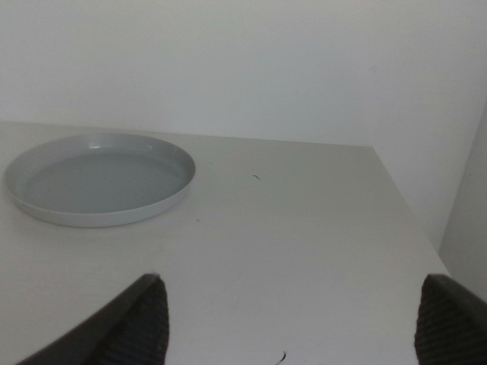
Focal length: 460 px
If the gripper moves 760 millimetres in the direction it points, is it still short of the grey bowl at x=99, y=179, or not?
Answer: No
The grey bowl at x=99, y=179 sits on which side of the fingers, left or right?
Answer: Left
